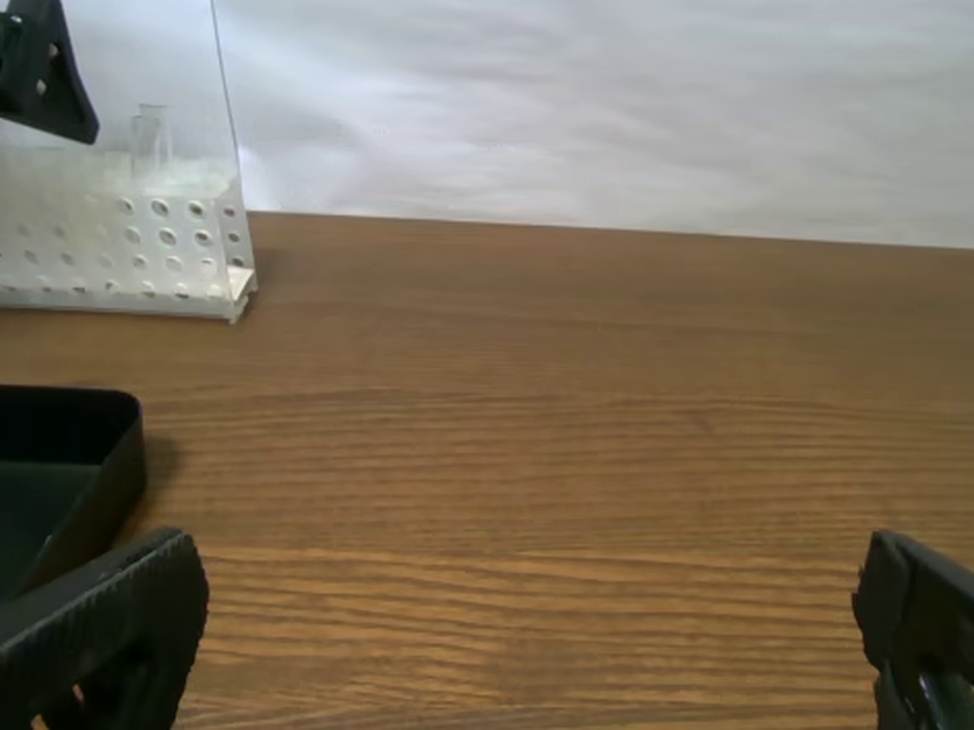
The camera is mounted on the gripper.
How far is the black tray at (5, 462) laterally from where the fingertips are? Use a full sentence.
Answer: The TCP must translate sideways to align with the black tray at (5, 462), by 0.265m to the left.
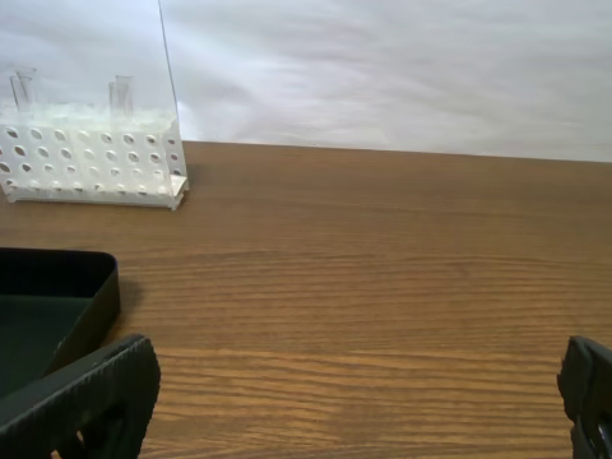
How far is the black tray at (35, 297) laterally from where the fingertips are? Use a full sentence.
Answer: The TCP must translate sideways to align with the black tray at (35, 297), by 0.264m to the left.
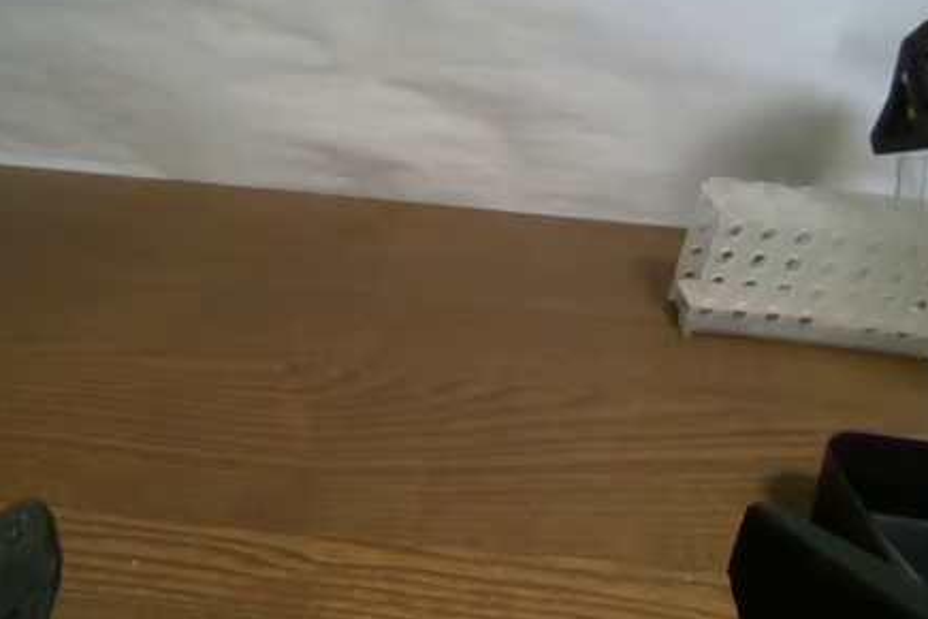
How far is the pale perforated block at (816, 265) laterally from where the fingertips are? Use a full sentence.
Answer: The TCP must translate sideways to align with the pale perforated block at (816, 265), by 0.252m to the right.
